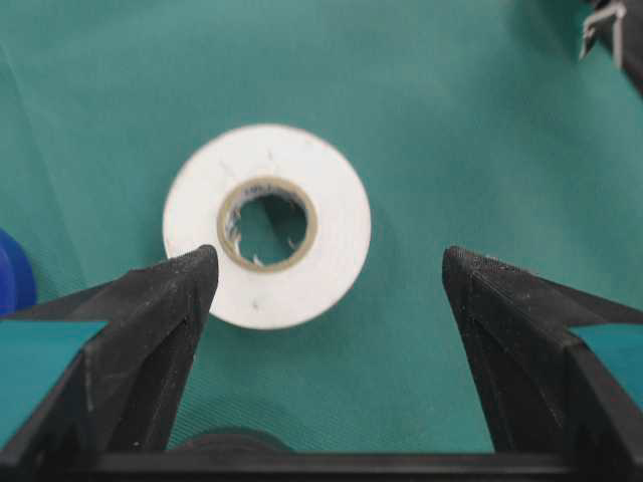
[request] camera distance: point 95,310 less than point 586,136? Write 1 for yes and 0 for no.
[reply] 1
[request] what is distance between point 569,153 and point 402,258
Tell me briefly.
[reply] The straight-line distance between point 569,153 and point 402,258 is 0.080 metres.
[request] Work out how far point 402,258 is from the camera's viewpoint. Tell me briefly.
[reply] From the lens, point 402,258 is about 0.248 metres away.
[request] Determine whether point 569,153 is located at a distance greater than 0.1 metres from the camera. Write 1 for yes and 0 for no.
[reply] 1
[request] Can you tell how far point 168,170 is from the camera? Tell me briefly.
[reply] The depth at point 168,170 is 0.254 metres.
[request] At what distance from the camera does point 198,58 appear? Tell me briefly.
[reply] Measured from the camera, point 198,58 is 0.262 metres away.
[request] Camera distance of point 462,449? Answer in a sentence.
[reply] From the viewpoint of this photo, point 462,449 is 0.235 metres away.
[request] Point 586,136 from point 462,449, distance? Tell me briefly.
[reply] Point 586,136 and point 462,449 are 0.132 metres apart.
